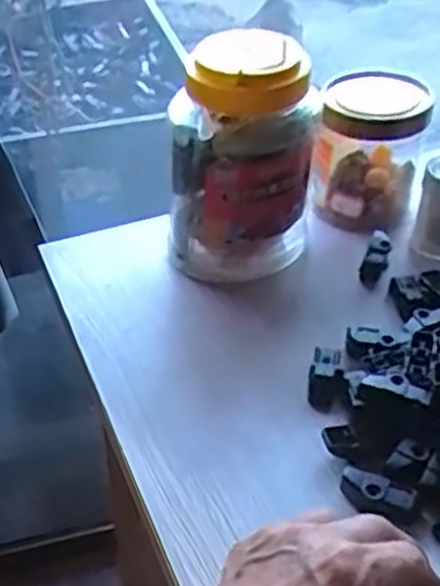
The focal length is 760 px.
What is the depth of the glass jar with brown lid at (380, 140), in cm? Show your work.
Opposite edges: (372, 68), (372, 231)
Physical size ≈ 13.6 cm
Size in pixels = 231 − 68 = 163 px
Depth = focal length × physical size ÷ size in pixels = 760 × 13.6 ÷ 163 = 63.4 cm
